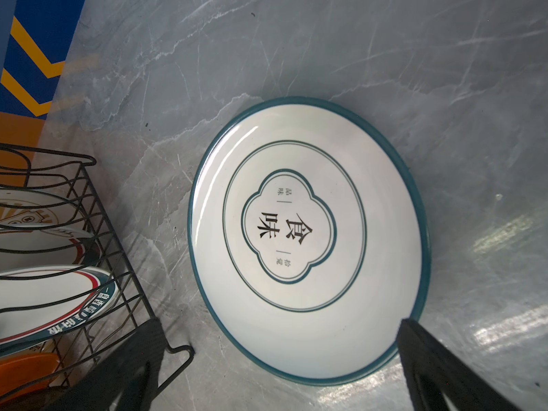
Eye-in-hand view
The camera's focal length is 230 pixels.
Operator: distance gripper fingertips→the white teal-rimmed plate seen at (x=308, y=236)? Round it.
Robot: 8 centimeters.
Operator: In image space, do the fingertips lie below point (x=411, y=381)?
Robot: No.
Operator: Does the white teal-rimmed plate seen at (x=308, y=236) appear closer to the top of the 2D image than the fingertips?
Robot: Yes.
